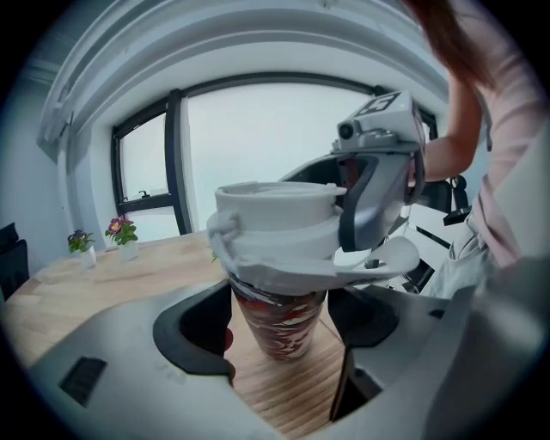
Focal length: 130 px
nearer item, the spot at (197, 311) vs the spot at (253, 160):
spot at (197, 311)
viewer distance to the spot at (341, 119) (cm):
81.1
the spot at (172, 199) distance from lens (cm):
85.0
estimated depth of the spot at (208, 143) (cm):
84.8
